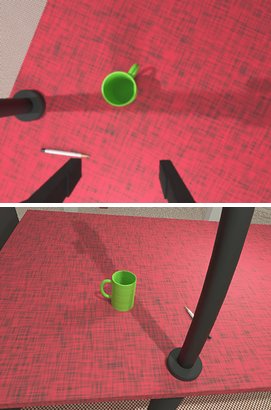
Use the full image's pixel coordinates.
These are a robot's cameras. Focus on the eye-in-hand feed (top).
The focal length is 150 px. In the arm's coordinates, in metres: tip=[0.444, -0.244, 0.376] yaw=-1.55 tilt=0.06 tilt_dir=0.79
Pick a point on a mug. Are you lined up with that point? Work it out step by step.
Mug: at (120, 87)
Where the gripper would land: (135, 115)
Offset right in the picture: about -0.043 m
Offset up in the picture: about 0.078 m
Picture right, in the arm's axes = (cos(yaw), sin(yaw)) = (cos(-1.55), sin(-1.55)) = (0.021, -1.000)
Picture up, in the arm's axes = (-sin(yaw), cos(yaw)) = (1.000, 0.021)
Move = offset right * picture right + offset up * picture up = -0.043 * (0.021, -1.000) + 0.078 * (1.000, 0.021) = (0.077, 0.045) m
New position = tip + move = (0.444, -0.244) + (0.077, 0.045) = (0.521, -0.199) m
Distance to move = sqrt(0.077^2 + 0.045^2) = 0.089 m
Lined up (within 0.02 m)? 0.089 >= 0.02, so no
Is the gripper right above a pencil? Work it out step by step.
Pencil: at (63, 153)
Where the gripper would land: (135, 115)
Offset right in the picture: about -0.202 m
Offset up in the picture: about -0.110 m
Picture right, in the arm's axes = (cos(yaw), sin(yaw)) = (cos(-1.55), sin(-1.55)) = (0.021, -1.000)
Picture up, in the arm's axes = (-sin(yaw), cos(yaw)) = (1.000, 0.021)
Move = offset right * picture right + offset up * picture up = -0.202 * (0.021, -1.000) + (-0.110) * (1.000, 0.021) = (-0.114, 0.200) m
New position = tip + move = (0.444, -0.244) + (-0.114, 0.200) = (0.330, -0.044) m
Distance to move = sqrt((-0.114)^2 + 0.200^2) = 0.230 m
Lined up (within 0.02 m)? 0.230 >= 0.02, so no
